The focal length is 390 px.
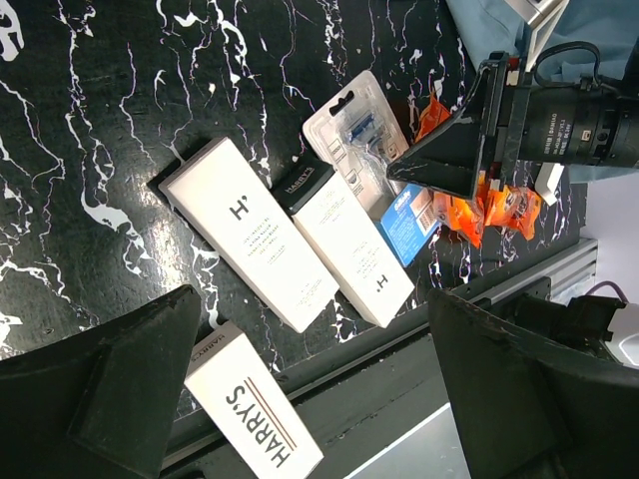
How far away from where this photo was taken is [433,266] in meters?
0.49

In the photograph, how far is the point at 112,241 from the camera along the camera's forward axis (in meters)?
0.27

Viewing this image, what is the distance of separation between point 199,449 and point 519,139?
0.36m

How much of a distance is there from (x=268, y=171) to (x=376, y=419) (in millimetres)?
319

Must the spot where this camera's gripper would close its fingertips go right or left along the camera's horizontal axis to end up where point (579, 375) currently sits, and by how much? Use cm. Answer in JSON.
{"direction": "right", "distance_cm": 4.7}

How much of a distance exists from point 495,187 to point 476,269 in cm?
26.6

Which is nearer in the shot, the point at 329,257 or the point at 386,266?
the point at 329,257

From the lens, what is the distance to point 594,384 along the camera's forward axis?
6.1 cm

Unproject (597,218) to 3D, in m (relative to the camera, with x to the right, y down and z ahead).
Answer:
(0.554, -0.050, 0.772)

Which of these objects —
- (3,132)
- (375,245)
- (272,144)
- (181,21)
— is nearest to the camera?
(3,132)

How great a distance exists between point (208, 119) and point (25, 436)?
273 millimetres

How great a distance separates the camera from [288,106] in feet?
1.10

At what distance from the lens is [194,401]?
0.33 m

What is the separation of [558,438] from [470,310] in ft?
0.15

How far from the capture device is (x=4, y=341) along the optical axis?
0.24 meters

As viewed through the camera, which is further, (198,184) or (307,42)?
(307,42)

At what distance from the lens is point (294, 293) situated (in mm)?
326

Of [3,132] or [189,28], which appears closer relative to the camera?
[3,132]

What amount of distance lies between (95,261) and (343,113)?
24.7cm

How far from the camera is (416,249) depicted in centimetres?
43.0

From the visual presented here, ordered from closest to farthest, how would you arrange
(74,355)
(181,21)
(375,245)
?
1. (74,355)
2. (181,21)
3. (375,245)

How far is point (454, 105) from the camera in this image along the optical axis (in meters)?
0.47

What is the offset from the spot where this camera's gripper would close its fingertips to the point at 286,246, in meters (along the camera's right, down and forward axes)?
(-0.026, -0.016, 0.165)

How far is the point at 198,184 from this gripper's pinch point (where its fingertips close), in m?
0.15

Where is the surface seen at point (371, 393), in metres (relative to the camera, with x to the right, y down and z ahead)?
(0.059, 0.175, 0.450)

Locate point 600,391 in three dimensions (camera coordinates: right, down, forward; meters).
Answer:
(0.044, 0.023, 0.060)

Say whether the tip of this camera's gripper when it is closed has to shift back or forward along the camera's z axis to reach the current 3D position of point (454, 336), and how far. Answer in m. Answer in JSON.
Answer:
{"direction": "back", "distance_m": 0.027}
